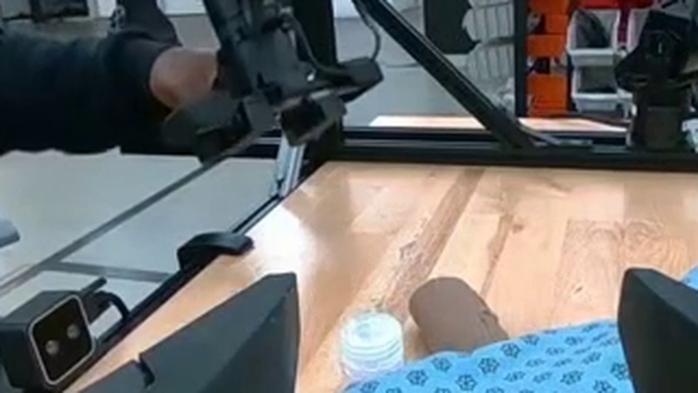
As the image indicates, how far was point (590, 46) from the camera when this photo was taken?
7.608ft

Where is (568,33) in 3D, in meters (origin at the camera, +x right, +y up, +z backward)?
(0.764, 0.566, -2.394)

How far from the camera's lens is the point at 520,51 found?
8.829ft

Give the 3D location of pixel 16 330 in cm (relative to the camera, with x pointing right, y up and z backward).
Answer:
(-19.2, -7.7, -41.8)

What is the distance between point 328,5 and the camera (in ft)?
2.451

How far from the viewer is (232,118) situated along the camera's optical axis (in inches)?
18.98

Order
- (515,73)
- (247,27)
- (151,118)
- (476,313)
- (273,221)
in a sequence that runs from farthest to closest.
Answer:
1. (515,73)
2. (273,221)
3. (151,118)
4. (247,27)
5. (476,313)

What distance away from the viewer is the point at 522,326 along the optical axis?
454mm

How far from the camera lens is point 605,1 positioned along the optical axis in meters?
2.276

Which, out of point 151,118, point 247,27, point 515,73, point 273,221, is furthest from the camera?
point 515,73

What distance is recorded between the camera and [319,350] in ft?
1.492

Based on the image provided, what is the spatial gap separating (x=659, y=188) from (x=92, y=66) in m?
0.506

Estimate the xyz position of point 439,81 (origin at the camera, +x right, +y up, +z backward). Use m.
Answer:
(0.095, 0.120, -0.728)

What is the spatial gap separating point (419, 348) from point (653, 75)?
392 millimetres

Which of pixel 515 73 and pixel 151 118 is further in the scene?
pixel 515 73

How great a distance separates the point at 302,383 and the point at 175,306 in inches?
5.71

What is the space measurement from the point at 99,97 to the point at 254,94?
15.1 centimetres

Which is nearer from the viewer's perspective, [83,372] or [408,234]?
[83,372]

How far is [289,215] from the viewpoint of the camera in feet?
2.203

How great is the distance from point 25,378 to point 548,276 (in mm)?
351

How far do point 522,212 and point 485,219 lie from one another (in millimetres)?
36

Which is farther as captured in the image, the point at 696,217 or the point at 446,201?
the point at 446,201

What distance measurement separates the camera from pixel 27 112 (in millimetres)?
564
